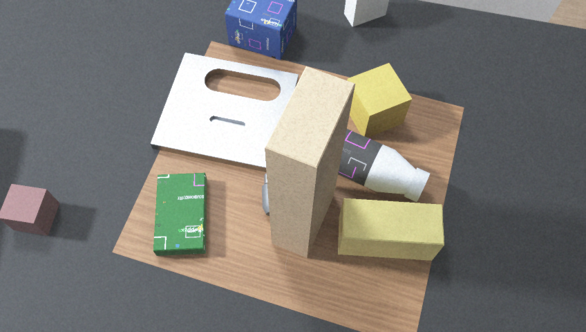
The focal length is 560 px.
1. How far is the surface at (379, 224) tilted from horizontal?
Approx. 0 degrees
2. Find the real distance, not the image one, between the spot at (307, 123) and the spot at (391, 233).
Approx. 16.6cm
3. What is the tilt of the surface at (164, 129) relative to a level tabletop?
Approx. 0 degrees
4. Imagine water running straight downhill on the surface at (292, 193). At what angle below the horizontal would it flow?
Approx. 90 degrees
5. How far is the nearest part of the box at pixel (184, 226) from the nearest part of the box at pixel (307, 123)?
Approx. 6.1cm
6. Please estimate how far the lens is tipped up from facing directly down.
Approx. 26 degrees
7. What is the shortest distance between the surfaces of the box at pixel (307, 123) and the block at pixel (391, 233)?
Approx. 1.3cm
